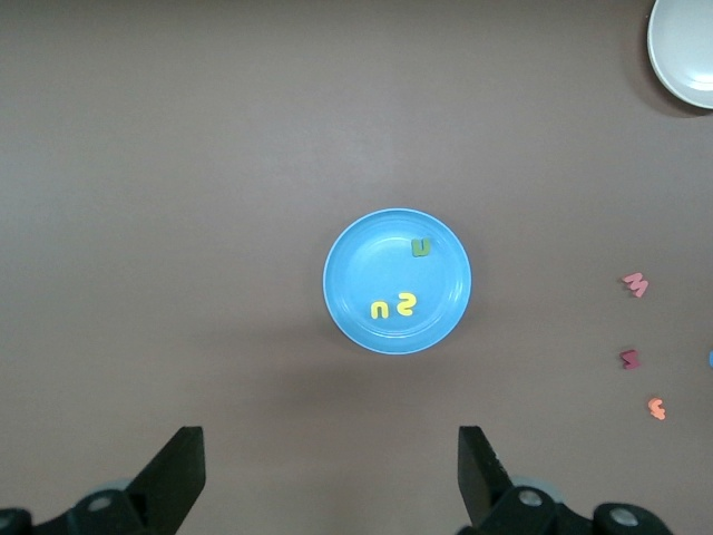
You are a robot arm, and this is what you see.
fingers to the blue plate at 397,268 how far
Use cm. Leave out the unit.
Answer:
43.9
fingers to the yellow letter at 409,300 how far
Use cm. Leave out the unit.
Answer:
43.8
